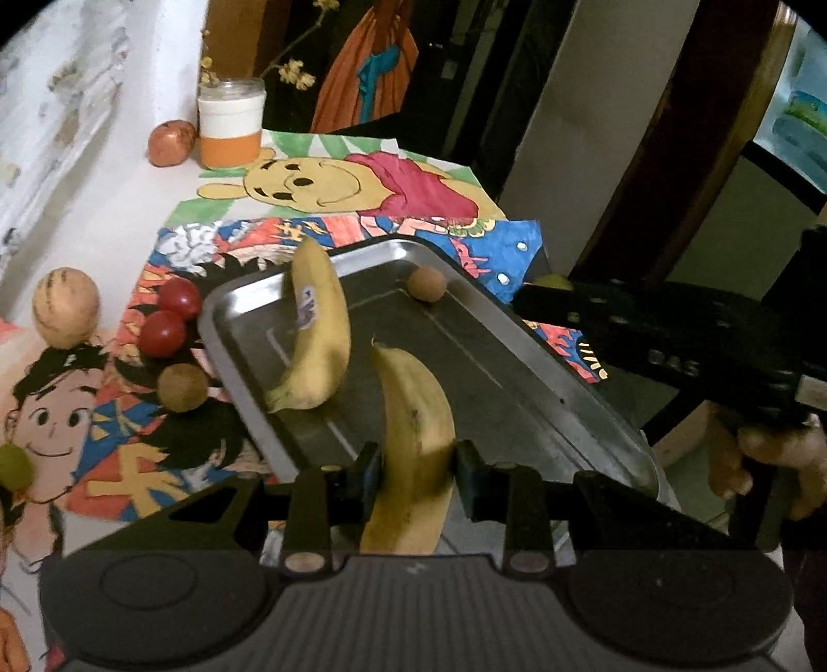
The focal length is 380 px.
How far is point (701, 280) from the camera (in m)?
0.620
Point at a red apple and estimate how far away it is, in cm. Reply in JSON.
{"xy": [171, 141], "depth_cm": 33.8}
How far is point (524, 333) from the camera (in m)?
0.276
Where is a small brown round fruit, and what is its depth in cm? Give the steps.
Position in the image: (426, 283)
Edge pixels: (410, 275), (444, 294)
Size in pixels = √((444 − 410)² + (294 − 275)²) = 39 px
Real size ≈ 2.9 cm
Depth = focal length × real size / size in pixels = 380 × 2.9 / 39 = 28.3 cm
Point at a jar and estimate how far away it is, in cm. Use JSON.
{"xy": [230, 123], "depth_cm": 34.0}
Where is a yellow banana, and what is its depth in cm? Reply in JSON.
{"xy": [413, 440], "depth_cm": 13.5}
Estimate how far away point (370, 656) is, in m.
0.036
